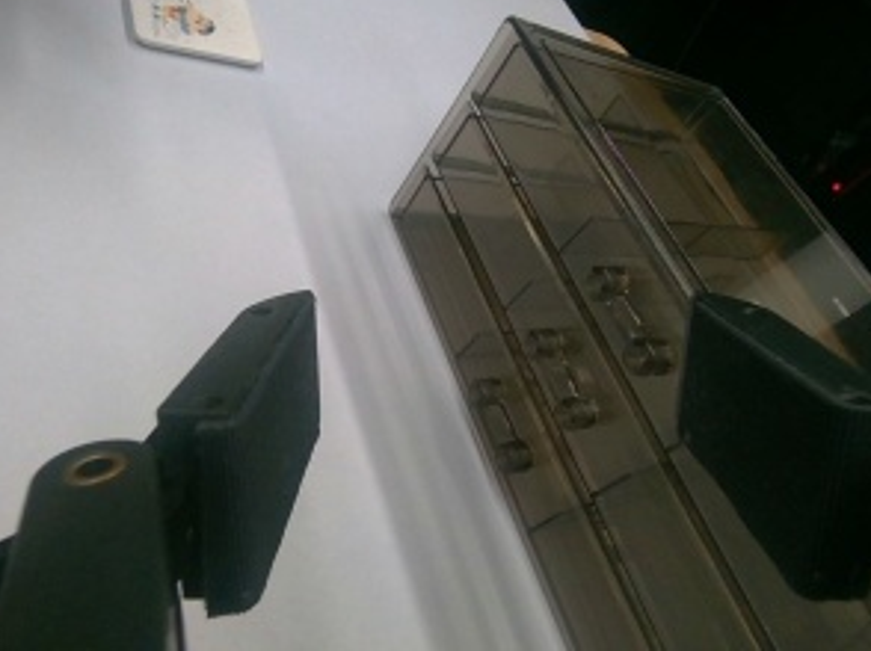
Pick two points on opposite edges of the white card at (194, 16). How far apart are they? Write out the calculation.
True size ≈ 5.6 cm
Edges: (131, 3), (253, 28)
Size in the image = √((253 - 131)² + (28 - 3)²) = 125 px
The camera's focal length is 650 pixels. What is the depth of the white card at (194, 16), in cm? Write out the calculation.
Distance = focal length × true size / size in the image = 650 × 5.6 / 125 = 29.1 cm
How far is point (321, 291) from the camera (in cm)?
25.1
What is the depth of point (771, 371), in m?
0.077
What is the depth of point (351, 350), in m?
0.241
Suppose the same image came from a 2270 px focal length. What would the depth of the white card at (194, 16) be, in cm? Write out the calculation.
Distance = focal length × true size / size in the image = 2270 × 5.6 / 125 = 101.7 cm
